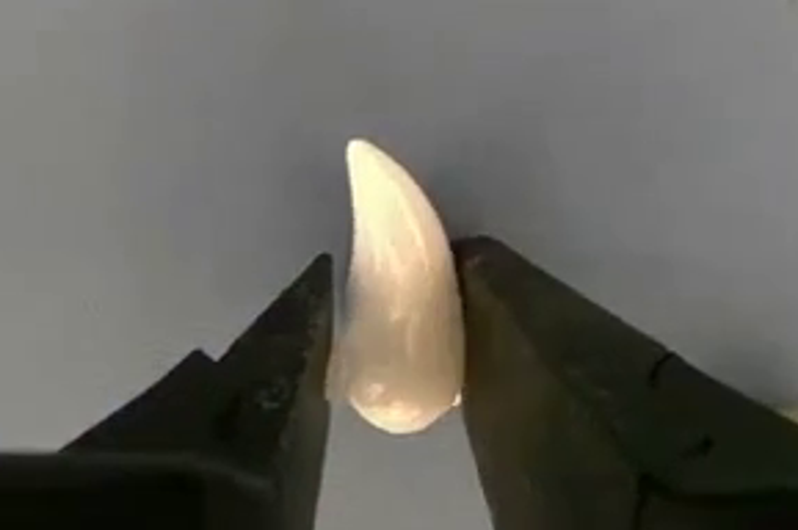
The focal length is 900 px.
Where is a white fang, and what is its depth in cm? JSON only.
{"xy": [390, 296], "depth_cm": 9.5}
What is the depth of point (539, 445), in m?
0.08
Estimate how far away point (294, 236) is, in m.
0.10
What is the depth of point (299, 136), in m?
0.10
